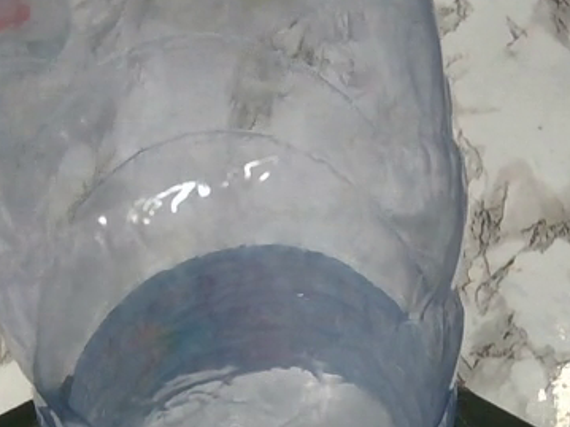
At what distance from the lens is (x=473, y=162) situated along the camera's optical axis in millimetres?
322

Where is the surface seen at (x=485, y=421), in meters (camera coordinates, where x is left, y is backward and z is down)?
(-0.031, -0.093, 0.032)

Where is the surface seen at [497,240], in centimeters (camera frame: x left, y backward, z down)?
(-10.1, -29.2, 1.3)

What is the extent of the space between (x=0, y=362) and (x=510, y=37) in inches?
12.99

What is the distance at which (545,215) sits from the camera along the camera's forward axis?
0.976 feet

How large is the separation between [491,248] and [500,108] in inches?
3.61

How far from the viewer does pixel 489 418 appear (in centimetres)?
9.5

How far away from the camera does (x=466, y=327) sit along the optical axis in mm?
268

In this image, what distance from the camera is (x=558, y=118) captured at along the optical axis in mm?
333

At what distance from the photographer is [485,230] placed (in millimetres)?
297

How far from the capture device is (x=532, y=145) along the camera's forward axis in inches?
12.76

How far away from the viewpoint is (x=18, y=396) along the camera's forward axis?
0.278 meters

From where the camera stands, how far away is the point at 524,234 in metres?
0.293

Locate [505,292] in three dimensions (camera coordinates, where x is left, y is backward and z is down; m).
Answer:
(-0.099, -0.276, 0.036)
